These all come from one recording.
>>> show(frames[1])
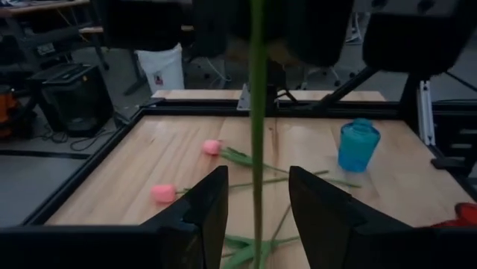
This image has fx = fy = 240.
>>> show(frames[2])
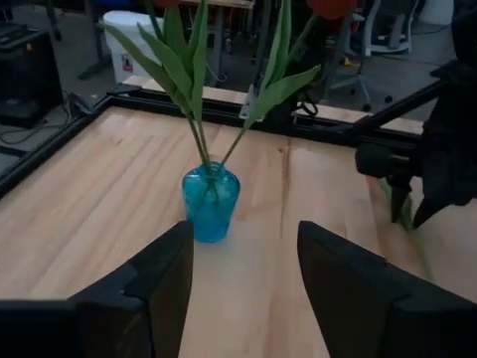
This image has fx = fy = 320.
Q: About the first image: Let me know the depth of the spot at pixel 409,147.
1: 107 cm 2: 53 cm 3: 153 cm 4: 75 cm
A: 2: 53 cm
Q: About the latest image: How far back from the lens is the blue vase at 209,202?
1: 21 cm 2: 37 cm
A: 2: 37 cm
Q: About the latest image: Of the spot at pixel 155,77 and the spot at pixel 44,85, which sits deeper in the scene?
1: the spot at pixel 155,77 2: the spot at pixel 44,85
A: 2: the spot at pixel 44,85
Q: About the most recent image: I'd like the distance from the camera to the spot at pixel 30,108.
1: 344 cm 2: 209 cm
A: 2: 209 cm
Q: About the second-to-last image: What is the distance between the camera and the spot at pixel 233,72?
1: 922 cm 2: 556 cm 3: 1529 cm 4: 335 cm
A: 4: 335 cm
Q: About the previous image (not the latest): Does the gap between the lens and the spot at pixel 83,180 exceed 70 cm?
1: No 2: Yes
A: 1: No
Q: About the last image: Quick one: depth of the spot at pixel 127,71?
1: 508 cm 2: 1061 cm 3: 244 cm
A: 3: 244 cm
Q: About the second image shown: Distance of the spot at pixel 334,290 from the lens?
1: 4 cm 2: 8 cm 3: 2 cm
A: 2: 8 cm
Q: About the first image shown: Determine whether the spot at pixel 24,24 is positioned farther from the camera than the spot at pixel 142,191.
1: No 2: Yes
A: 2: Yes
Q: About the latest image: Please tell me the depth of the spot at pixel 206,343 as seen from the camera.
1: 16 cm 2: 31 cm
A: 2: 31 cm
